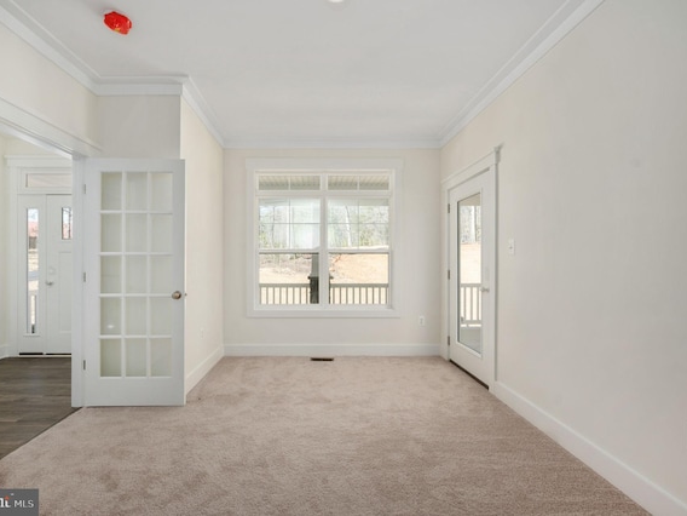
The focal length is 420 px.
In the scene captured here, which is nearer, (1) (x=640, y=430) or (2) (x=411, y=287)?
(1) (x=640, y=430)

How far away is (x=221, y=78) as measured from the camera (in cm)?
357

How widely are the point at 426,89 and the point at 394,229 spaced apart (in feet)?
6.51

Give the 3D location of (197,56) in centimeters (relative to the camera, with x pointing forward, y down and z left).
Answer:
(319, -152, 110)

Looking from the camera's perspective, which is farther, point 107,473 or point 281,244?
point 281,244

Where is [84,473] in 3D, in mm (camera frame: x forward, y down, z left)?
(2406, 1217, 1471)

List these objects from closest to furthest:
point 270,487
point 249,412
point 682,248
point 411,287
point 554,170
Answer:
point 682,248, point 270,487, point 554,170, point 249,412, point 411,287

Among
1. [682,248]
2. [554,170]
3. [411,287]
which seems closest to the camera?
[682,248]

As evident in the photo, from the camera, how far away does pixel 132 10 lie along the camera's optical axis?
2.61 metres

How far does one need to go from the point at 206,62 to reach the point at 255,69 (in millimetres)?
380

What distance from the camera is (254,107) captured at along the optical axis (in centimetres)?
423

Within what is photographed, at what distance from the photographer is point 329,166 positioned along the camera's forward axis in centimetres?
537

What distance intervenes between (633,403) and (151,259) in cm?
347

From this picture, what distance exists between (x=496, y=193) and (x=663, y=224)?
1.85 metres

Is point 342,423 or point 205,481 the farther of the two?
point 342,423

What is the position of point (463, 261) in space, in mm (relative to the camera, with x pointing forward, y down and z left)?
(4695, 32, -1328)

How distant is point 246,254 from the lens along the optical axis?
5.39m

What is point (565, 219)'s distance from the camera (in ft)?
9.00

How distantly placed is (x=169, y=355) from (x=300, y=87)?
2575 millimetres

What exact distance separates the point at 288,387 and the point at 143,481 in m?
1.82

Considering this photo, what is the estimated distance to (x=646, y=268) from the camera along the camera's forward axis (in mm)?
2065

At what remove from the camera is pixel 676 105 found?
190cm

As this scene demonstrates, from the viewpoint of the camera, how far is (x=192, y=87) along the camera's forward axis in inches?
147
